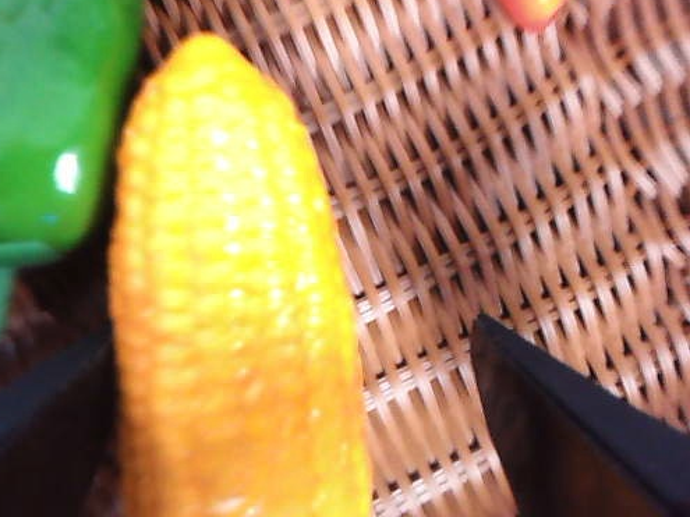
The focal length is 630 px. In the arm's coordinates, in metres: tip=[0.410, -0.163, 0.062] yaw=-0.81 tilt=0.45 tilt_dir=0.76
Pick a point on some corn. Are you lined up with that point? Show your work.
Corn: pixel (234, 296)
Going straight down, the gripper lands at: (305, 335)
Error right in the picture ≈ -0.012 m
Error up in the picture ≈ 0.010 m
Picture right, in the arm's axes = (cos(yaw), sin(yaw)) = (cos(-0.81), sin(-0.81)) = (0.689, -0.724)
Picture up, in the arm's axes = (-sin(yaw), cos(yaw)) = (0.724, 0.689)
Move = error right × picture right + error up × picture up = -0.012 × (0.689, -0.724) + 0.010 × (0.724, 0.689) = (-0.001, 0.016) m
New position = tip + move = (0.410, -0.163) + (-0.001, 0.016) = (0.409, -0.147) m
Length of the move = √((-0.001)² + 0.016²) = 0.016 m
Lined up (within 0.02 m)? 0.016 < 0.02, so yes
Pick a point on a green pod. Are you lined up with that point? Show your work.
Green pod: pixel (55, 85)
Going straight down, the gripper lands at: (305, 335)
Error right in the picture ≈ -0.046 m
Error up in the picture ≈ 0.048 m
Picture right, in the arm's axes = (cos(yaw), sin(yaw)) = (cos(-0.81), sin(-0.81)) = (0.689, -0.724)
Picture up, in the arm's axes = (-sin(yaw), cos(yaw)) = (0.724, 0.689)
Move = error right × picture right + error up × picture up = -0.046 × (0.689, -0.724) + 0.048 × (0.724, 0.689) = (0.003, 0.066) m
New position = tip + move = (0.410, -0.163) + (0.003, 0.066) = (0.413, -0.097) m
Length of the move = √(0.003² + 0.066²) = 0.066 m
Lined up (within 0.02 m)? 0.066 ≥ 0.02, so no
